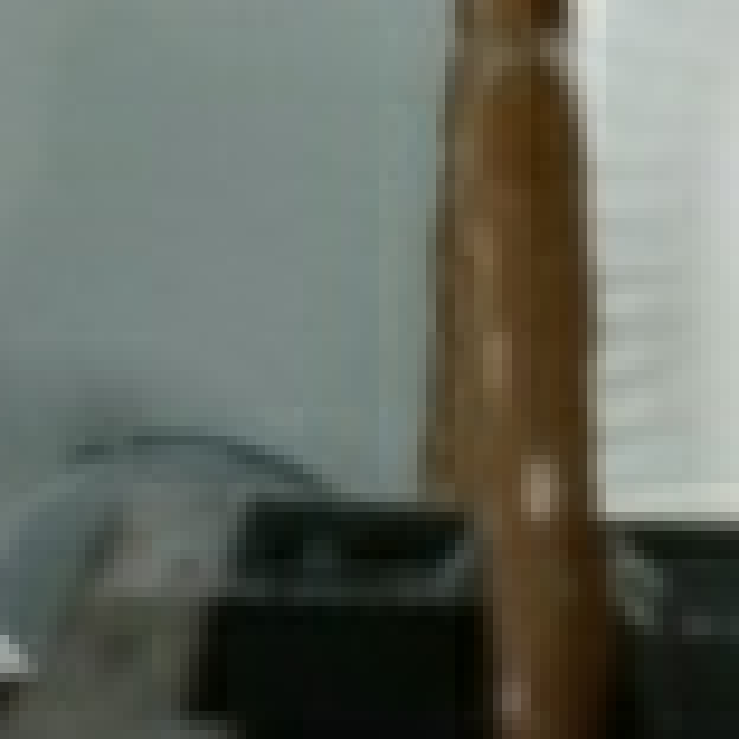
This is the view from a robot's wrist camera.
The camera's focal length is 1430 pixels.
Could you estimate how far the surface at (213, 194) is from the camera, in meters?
0.287 meters
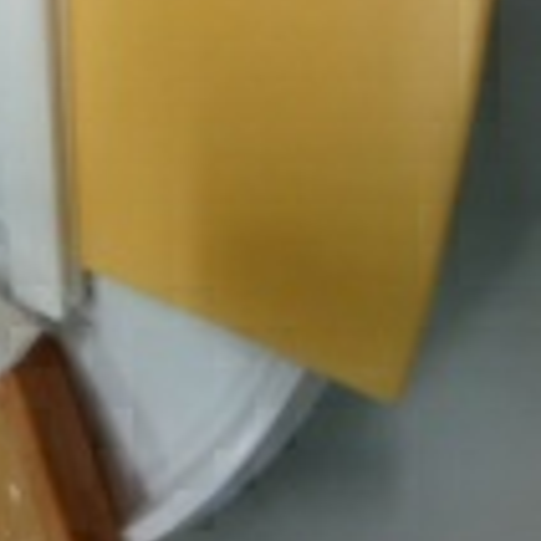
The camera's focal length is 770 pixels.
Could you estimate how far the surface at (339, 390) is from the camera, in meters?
0.226 meters
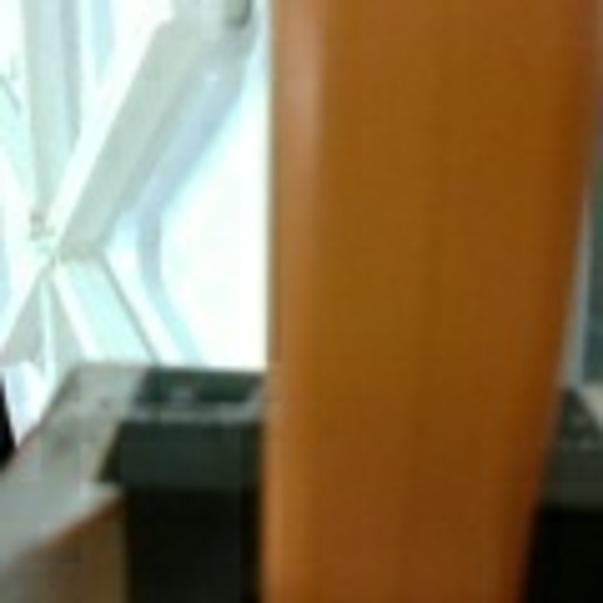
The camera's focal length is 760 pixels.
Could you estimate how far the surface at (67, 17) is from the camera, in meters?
0.178 meters
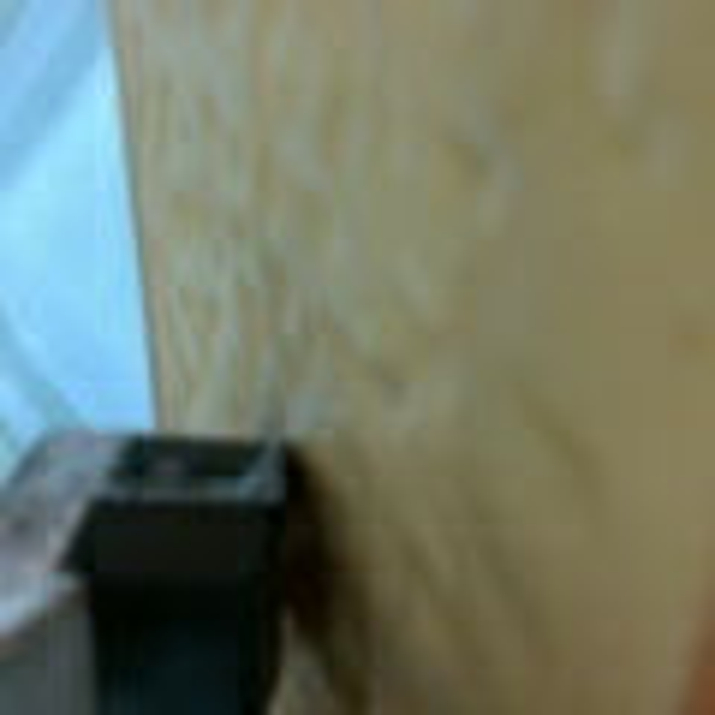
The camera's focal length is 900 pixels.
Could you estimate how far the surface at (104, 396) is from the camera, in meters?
0.117 meters
